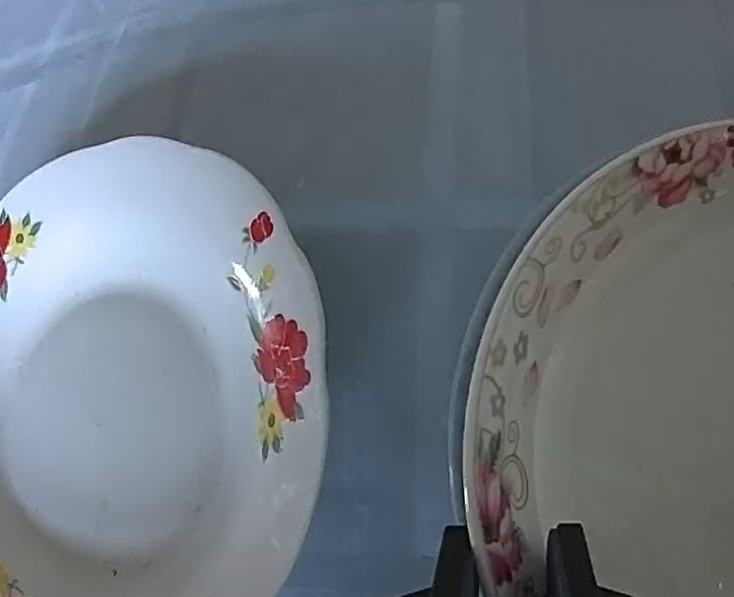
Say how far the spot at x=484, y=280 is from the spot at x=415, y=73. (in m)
Estimated: 0.086 metres.
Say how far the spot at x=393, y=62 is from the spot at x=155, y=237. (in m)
Estimated: 0.103 metres.
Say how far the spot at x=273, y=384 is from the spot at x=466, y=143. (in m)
Estimated: 0.099 metres.
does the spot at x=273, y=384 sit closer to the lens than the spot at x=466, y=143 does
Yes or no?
Yes.
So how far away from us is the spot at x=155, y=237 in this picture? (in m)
0.194 metres, roughly.
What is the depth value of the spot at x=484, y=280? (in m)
The camera is 0.179 metres from the spot at x=484, y=280.
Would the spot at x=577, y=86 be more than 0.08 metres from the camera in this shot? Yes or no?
Yes.
